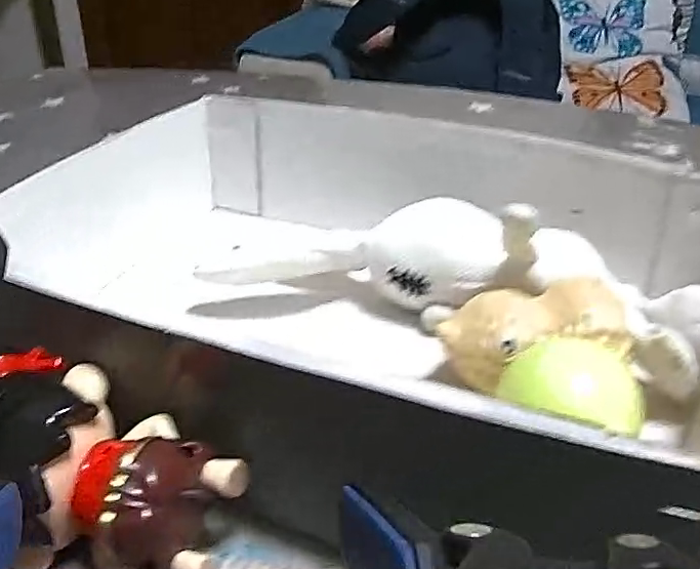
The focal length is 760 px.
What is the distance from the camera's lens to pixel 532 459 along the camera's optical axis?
174 millimetres

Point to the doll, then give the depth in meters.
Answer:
[97, 479], 0.196 meters

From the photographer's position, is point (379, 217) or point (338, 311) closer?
point (338, 311)

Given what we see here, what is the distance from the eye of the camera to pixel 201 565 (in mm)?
200

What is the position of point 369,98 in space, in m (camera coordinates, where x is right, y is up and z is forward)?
(0.019, 0.153, 0.622)

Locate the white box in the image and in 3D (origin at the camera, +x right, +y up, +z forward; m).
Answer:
[486, 418], at (0.032, -0.031, 0.174)

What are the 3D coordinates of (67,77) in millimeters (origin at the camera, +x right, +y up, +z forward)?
(-287, 220, 734)

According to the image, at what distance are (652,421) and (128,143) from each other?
268 millimetres

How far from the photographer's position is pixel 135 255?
1.230 ft

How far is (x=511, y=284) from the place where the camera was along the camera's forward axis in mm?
301

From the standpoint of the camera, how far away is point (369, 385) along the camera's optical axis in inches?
7.27

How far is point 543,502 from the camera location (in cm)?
17.8

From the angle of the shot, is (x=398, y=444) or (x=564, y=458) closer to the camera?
(x=564, y=458)

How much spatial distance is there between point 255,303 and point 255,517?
12.4 centimetres

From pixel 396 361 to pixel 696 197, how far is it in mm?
150

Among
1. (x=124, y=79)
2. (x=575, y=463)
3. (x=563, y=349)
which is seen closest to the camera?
(x=575, y=463)

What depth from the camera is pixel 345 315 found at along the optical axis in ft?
1.089

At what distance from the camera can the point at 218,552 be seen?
8.91 inches

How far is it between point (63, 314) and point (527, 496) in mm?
149
